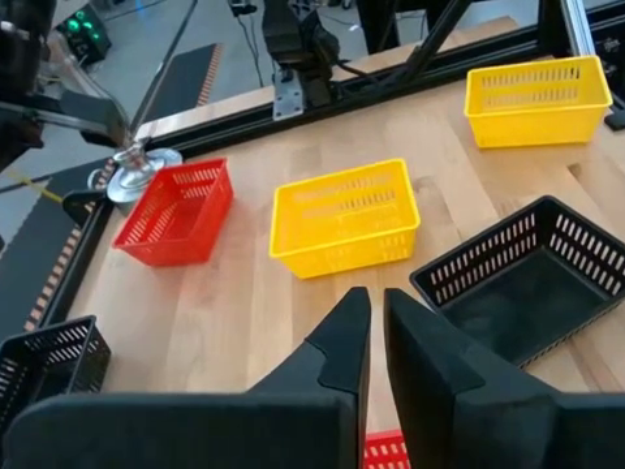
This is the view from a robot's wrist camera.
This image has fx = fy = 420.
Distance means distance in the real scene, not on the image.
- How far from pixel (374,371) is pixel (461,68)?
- 50.6 centimeters
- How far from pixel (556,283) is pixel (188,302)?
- 38.8 centimeters
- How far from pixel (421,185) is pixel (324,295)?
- 18.6 centimeters
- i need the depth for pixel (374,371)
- 36.9 centimeters
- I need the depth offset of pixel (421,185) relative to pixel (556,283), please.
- 14.5 centimeters
